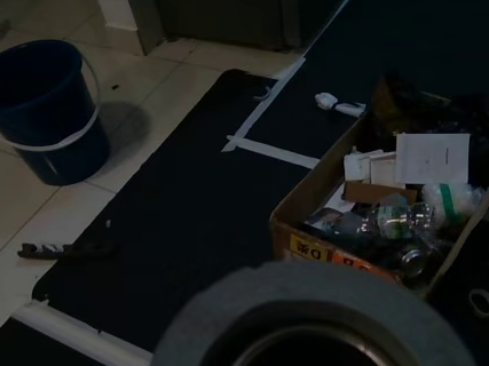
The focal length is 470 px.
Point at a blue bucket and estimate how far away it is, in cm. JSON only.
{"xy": [36, 85], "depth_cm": 110.0}
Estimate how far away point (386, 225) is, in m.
0.708
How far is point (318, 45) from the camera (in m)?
1.270
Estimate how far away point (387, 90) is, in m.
0.794
